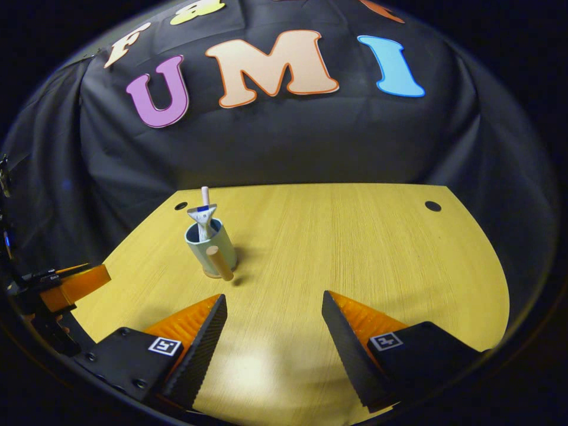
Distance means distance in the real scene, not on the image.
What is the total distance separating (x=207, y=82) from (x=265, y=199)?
1.599 ft

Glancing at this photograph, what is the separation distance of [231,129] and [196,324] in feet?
1.99

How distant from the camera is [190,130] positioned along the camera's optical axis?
545mm

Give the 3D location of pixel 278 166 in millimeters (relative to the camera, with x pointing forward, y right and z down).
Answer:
(612, -15, -175)

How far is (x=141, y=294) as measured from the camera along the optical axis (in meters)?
0.34

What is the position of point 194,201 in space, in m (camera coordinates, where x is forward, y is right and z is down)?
(0.668, -0.338, -0.052)

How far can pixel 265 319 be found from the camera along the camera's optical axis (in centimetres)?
28.0

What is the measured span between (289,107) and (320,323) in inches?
23.47

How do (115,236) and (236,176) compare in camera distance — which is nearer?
(236,176)

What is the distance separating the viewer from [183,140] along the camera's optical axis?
573mm

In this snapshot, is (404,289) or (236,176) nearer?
(404,289)

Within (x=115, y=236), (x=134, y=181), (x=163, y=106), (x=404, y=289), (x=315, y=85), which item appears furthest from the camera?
(x=115, y=236)

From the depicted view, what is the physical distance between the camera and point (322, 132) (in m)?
0.51

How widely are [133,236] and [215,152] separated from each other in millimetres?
476

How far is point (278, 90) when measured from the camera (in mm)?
436

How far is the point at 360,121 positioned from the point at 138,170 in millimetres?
873

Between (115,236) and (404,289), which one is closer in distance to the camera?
(404,289)

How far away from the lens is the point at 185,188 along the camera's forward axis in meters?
0.72

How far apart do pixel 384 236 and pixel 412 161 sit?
1.077ft

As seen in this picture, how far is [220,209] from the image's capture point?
593 mm

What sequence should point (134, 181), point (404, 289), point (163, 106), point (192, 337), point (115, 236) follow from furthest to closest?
point (115, 236) > point (134, 181) > point (163, 106) > point (404, 289) > point (192, 337)

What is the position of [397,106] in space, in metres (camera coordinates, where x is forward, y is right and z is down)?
(0.397, 0.337, -0.353)

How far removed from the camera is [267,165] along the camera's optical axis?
0.62 metres
